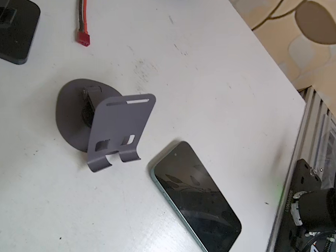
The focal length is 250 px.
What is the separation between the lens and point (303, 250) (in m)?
0.36

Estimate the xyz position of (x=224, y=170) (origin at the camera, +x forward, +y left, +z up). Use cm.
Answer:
(36.7, -8.4, -6.2)

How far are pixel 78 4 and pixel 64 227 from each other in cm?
24.8

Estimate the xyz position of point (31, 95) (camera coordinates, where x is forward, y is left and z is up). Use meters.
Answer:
(0.266, 0.135, 0.026)

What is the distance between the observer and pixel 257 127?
443 millimetres

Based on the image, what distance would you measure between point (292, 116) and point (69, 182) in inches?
17.71

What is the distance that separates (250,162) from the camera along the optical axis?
40.4 centimetres

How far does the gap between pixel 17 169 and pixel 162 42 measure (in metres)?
0.25

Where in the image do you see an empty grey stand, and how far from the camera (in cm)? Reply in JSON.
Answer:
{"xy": [107, 121], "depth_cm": 22.9}

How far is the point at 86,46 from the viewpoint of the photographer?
32.0cm

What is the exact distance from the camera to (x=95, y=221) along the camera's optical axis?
250mm

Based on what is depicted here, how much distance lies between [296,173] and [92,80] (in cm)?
37.4

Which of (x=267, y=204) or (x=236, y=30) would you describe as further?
(x=236, y=30)

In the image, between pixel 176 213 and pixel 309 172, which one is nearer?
pixel 176 213

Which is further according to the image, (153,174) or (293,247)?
(293,247)

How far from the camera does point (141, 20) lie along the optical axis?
0.38 meters

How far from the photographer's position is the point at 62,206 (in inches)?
9.48

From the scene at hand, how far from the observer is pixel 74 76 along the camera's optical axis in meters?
0.30
